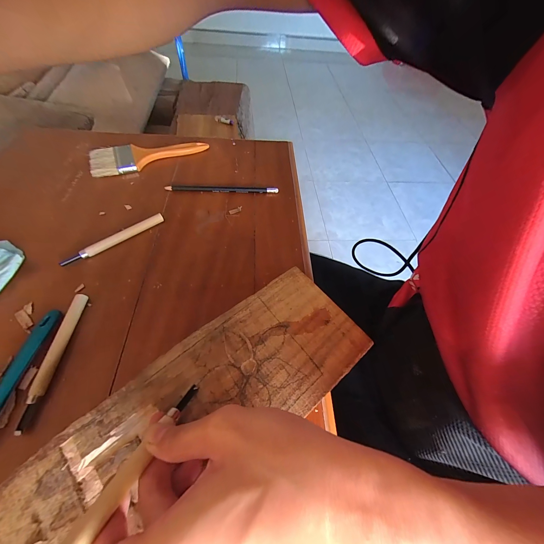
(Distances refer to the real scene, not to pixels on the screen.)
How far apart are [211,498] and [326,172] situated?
5.714ft

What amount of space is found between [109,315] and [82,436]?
126 mm

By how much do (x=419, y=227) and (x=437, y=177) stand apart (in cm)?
54.3

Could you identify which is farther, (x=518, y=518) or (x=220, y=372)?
(x=220, y=372)

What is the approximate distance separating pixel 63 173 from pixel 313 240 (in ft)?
3.42

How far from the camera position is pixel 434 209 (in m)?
1.41

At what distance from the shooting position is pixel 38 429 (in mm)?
207

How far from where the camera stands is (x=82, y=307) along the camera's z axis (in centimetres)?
26.5

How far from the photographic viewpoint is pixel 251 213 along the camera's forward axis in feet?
1.20

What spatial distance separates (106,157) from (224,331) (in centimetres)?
38.0

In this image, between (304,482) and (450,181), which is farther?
(450,181)

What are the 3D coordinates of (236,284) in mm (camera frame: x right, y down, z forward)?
(-44, 16, 299)

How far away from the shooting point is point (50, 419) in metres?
0.21

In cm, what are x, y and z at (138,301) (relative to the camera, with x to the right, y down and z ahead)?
(-15.3, 3.4, 27.9)

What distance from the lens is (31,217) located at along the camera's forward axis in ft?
1.12

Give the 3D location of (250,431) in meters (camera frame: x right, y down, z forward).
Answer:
(-0.011, 0.080, 0.122)

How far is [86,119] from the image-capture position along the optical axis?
728mm

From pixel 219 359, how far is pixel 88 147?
1.578 feet

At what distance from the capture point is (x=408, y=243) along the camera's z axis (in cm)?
126.9

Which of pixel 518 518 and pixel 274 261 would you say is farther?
pixel 274 261

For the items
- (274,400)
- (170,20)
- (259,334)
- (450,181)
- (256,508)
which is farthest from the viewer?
(450,181)

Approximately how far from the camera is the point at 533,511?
0.12 m

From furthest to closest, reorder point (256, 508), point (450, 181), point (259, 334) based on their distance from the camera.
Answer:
1. point (450, 181)
2. point (259, 334)
3. point (256, 508)
